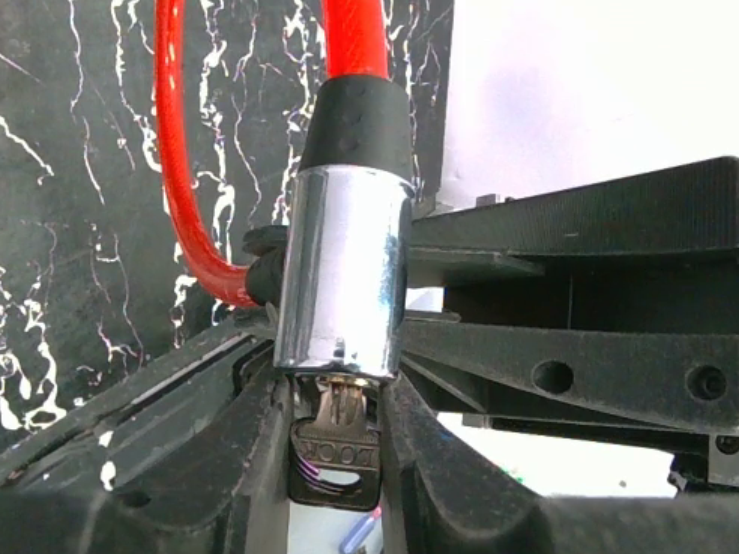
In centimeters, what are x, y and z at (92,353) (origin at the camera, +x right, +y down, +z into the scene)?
(-18.3, 5.1, 41.9)

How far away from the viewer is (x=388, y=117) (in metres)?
0.13

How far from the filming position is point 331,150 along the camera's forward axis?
4.93 inches

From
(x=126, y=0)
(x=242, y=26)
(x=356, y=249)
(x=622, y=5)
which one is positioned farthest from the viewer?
(x=622, y=5)

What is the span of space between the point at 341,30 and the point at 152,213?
32.5 cm

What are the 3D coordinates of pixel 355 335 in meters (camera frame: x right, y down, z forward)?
(-0.003, 0.011, 0.117)

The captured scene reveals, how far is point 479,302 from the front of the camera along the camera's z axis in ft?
0.65

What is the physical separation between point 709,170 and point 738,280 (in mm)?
27

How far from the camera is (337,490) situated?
4.85 inches

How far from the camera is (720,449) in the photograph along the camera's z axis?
6.17 inches

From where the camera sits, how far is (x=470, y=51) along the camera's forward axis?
711mm

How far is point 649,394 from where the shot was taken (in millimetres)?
148

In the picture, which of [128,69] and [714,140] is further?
[714,140]

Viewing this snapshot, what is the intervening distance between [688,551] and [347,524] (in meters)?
0.86

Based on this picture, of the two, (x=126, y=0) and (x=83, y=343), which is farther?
(x=83, y=343)

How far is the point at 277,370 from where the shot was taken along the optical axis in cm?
12.6

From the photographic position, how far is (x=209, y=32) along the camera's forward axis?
0.42 metres

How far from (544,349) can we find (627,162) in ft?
1.87

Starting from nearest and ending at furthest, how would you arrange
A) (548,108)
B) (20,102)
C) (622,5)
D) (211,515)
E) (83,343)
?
(211,515) < (20,102) < (83,343) < (622,5) < (548,108)

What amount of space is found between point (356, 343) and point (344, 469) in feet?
0.08

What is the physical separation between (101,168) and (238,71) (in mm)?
125

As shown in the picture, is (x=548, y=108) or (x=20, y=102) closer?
(x=20, y=102)

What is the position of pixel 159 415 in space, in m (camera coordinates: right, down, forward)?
(-0.162, 0.107, 0.492)
